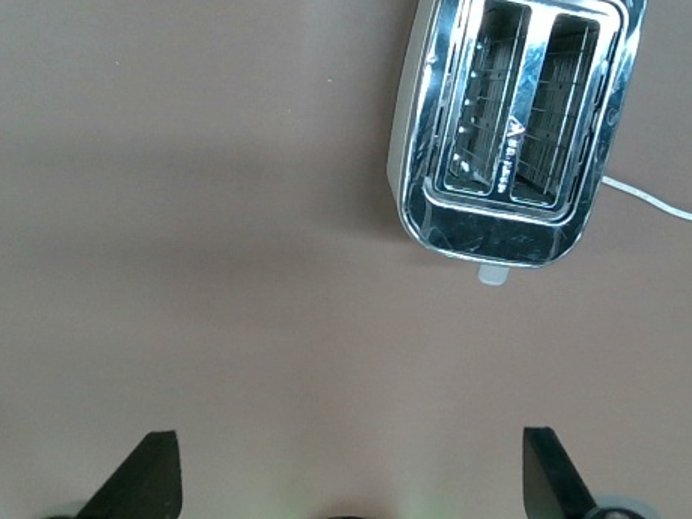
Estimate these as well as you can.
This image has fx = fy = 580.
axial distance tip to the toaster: 28.2 cm.
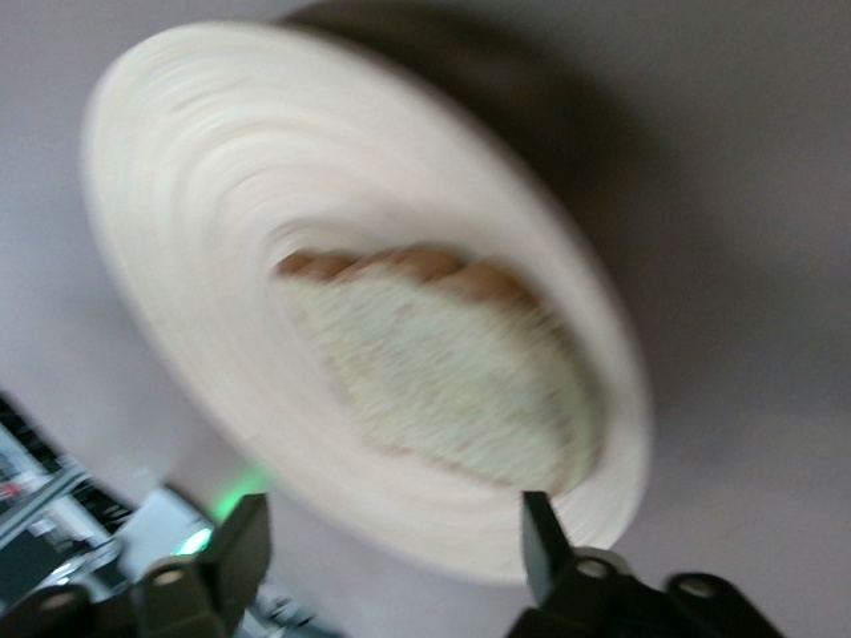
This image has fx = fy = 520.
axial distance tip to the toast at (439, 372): 5.2 cm.
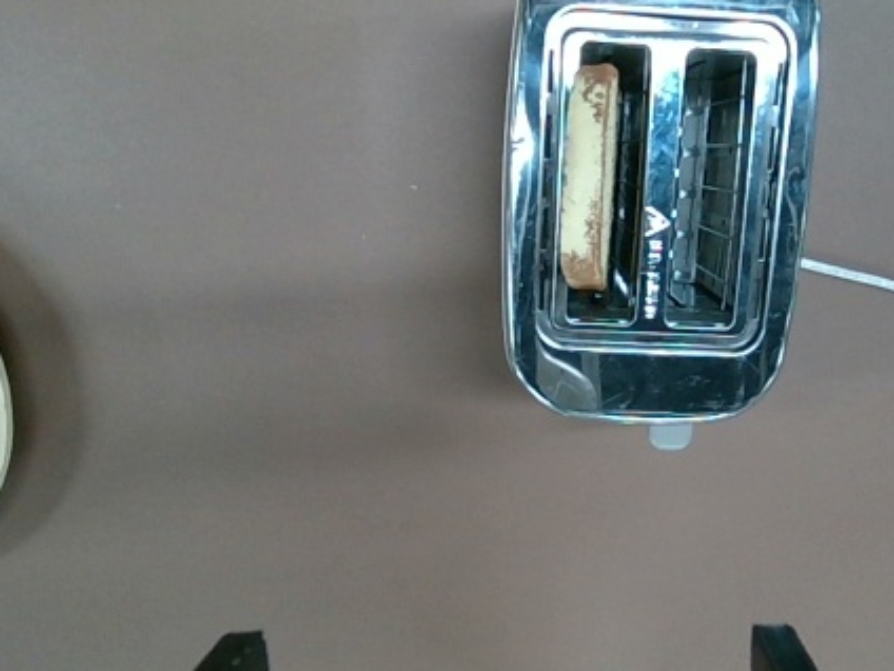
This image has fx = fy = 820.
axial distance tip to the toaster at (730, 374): 26.8 cm.
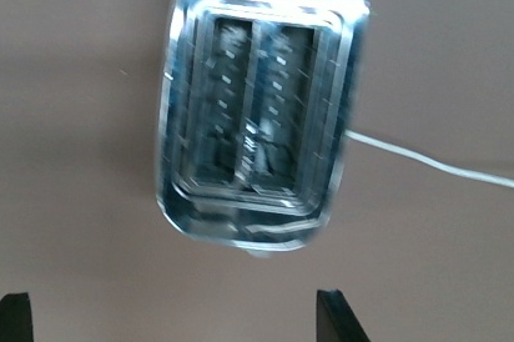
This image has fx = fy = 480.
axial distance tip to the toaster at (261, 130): 24.2 cm.
